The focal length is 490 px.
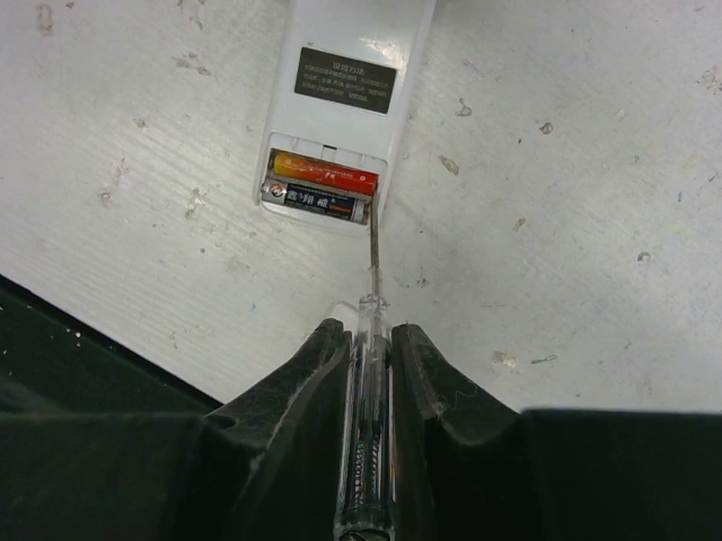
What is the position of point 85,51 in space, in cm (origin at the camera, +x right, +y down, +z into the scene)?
(-11.2, -9.0, 20.2)

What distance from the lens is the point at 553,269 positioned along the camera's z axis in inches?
8.92

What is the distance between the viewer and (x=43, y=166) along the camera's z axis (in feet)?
0.701

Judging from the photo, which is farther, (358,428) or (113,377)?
(113,377)

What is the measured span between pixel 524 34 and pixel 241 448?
0.209 m

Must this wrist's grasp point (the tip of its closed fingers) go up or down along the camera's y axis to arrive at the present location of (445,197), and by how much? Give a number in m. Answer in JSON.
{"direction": "up", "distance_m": 0.050}

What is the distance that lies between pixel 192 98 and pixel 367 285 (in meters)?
0.110

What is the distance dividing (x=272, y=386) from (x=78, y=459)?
61mm

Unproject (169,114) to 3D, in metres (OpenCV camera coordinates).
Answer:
(-0.080, -0.066, 0.208)

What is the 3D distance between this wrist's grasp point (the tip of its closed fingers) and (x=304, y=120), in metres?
0.091

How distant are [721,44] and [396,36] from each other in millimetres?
141

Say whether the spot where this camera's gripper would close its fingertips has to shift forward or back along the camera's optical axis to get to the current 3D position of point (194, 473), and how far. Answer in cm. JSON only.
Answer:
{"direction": "back", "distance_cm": 11.7}

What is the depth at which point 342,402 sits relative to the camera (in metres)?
0.110

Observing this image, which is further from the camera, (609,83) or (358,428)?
(609,83)

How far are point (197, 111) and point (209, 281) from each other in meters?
0.075

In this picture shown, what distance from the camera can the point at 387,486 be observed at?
9.8 cm

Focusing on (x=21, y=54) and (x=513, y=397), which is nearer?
(x=21, y=54)

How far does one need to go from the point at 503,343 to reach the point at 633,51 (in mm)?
141

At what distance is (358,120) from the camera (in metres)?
0.192

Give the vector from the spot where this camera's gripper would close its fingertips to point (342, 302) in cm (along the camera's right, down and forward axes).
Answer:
(-1.1, -0.3, 8.1)

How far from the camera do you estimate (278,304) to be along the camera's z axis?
0.231 m

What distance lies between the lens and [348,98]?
18.9 centimetres

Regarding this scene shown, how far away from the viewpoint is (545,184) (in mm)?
216

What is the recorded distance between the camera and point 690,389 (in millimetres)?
243

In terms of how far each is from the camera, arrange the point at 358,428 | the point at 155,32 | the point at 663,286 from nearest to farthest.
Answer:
1. the point at 358,428
2. the point at 155,32
3. the point at 663,286

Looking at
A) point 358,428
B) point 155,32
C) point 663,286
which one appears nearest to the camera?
point 358,428

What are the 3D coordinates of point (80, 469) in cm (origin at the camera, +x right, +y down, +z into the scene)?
(-1.7, 1.2, 3.1)
